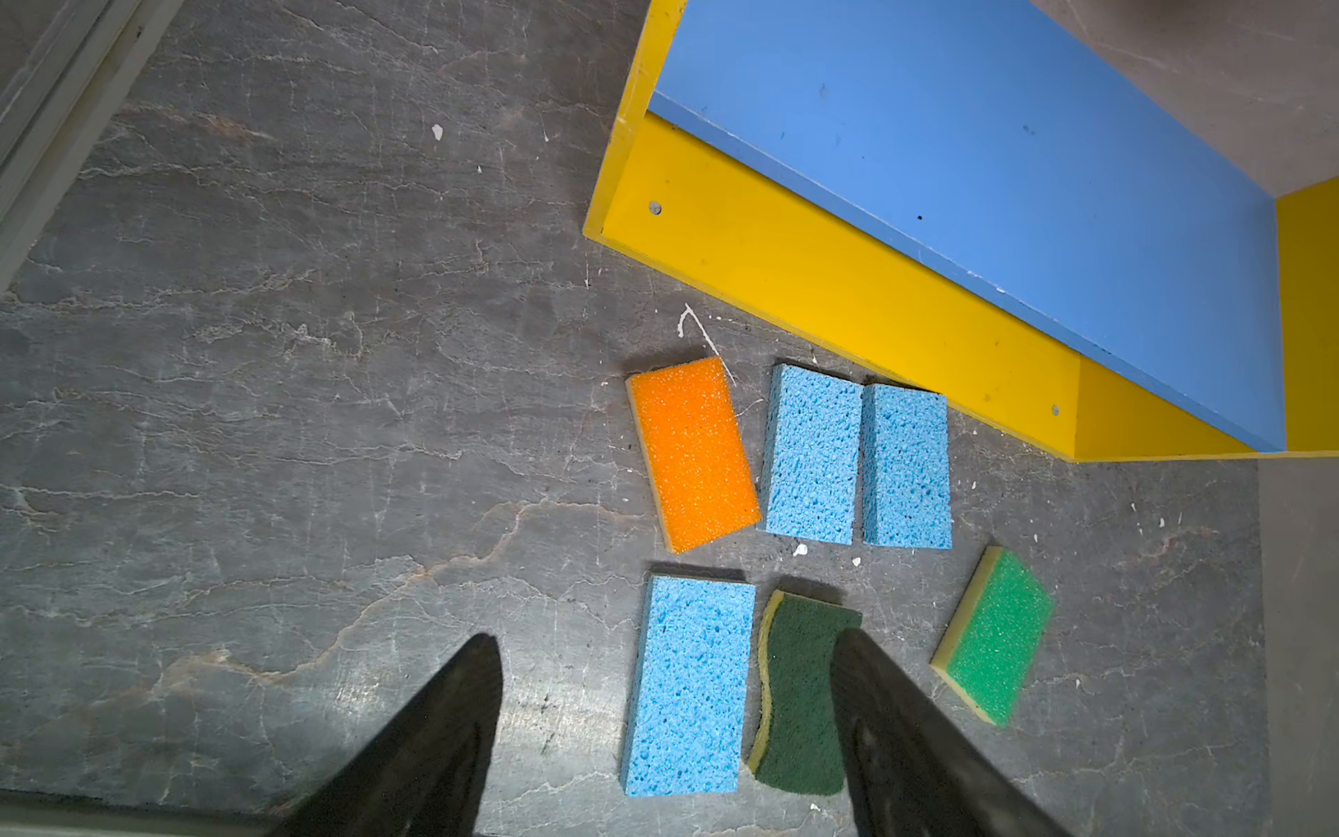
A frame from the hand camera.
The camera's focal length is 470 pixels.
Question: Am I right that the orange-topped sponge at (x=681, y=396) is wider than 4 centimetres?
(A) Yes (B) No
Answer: A

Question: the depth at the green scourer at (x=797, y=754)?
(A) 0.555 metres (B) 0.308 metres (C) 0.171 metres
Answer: B

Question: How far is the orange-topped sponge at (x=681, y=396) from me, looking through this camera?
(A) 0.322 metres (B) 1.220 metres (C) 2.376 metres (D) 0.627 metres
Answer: A

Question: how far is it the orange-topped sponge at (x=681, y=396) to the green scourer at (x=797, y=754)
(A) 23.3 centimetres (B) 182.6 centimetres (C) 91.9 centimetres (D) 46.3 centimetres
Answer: A

